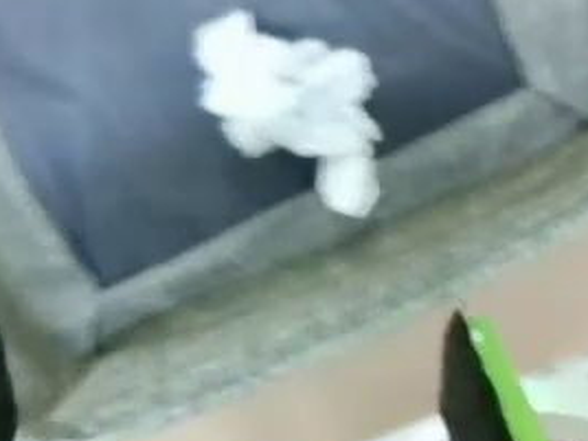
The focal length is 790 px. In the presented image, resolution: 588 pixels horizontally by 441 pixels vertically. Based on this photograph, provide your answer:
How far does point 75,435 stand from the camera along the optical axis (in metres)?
0.277

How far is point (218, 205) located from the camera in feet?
1.083

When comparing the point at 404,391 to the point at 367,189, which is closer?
the point at 367,189

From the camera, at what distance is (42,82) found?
0.305 m

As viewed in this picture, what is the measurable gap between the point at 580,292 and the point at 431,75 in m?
0.131

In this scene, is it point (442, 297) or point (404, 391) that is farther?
point (404, 391)

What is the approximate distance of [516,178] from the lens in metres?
0.315

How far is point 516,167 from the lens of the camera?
1.060ft

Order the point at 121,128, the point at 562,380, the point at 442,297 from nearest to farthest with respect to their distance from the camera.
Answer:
1. the point at 442,297
2. the point at 121,128
3. the point at 562,380

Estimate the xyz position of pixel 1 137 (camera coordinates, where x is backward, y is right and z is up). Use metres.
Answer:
(-0.308, -0.118, 0.033)

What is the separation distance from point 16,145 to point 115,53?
0.056 meters

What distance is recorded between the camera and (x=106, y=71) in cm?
30.7

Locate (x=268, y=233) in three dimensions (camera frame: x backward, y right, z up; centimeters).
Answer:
(-33.4, -1.0, -0.6)

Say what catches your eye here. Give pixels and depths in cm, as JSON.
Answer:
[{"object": "wad", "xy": [295, 102], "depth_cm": 28.7}]

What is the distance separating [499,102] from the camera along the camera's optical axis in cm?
32.7

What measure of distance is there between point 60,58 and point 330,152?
11.2cm

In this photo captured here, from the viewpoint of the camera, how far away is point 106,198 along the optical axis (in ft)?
1.061

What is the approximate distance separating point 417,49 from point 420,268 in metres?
0.093
